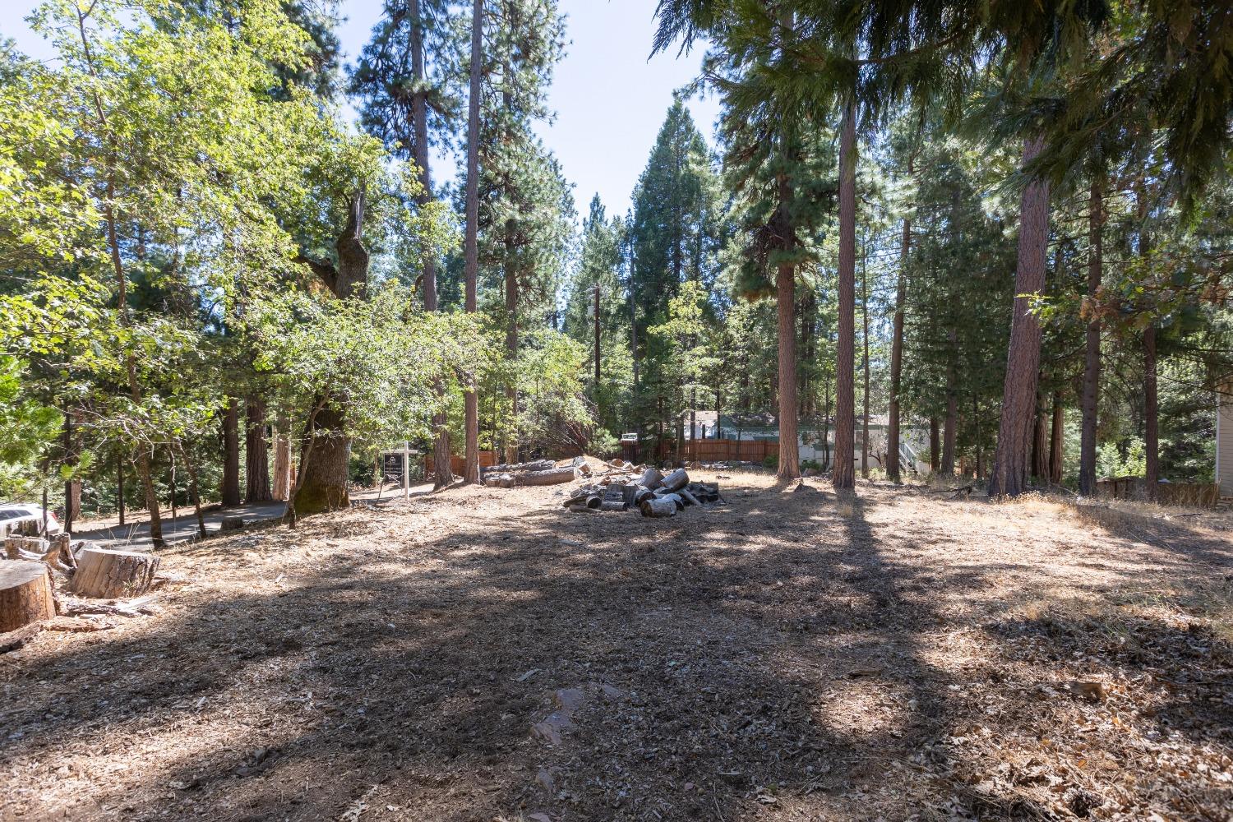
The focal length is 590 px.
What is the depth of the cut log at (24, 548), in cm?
527.5
